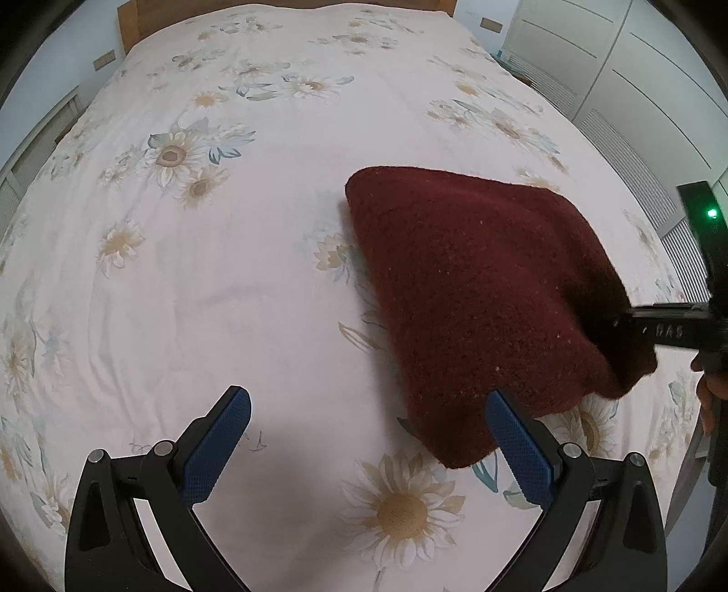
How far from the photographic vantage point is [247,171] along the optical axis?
266 mm

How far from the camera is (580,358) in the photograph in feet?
0.482

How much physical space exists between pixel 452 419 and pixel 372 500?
0.295 feet

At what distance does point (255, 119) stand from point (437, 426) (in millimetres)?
437

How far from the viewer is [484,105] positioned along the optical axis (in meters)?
0.450

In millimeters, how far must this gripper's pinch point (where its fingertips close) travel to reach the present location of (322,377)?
81

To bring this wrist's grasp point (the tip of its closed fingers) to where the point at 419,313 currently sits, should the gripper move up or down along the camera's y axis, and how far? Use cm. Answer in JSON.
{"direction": "up", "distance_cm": 3.1}

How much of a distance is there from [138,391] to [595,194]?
0.734 metres

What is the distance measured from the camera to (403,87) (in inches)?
16.68

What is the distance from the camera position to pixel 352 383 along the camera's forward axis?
0.202m

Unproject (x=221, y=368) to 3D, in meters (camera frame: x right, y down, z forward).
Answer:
(-0.115, 0.047, 0.190)

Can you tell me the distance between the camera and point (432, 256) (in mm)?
172

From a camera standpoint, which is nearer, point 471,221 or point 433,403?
point 433,403

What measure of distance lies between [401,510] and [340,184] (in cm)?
30.4

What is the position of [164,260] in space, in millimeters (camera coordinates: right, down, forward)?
(-198, -45, 212)

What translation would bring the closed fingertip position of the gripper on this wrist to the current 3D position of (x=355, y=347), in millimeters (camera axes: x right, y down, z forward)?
(-12, -4, 82)

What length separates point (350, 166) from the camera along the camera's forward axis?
0.288 m

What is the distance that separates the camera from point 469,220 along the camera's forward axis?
185 mm

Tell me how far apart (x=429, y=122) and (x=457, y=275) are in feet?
1.117

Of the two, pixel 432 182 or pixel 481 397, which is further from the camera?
pixel 432 182

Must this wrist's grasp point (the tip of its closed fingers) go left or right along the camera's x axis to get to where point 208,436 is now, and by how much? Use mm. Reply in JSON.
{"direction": "left", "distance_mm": 52}

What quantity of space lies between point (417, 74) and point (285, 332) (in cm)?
64.5

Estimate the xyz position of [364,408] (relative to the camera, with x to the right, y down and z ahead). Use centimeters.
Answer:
(-0.5, 7.4, 19.6)

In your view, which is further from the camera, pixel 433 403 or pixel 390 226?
pixel 390 226

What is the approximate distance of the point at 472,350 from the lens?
0.155 metres
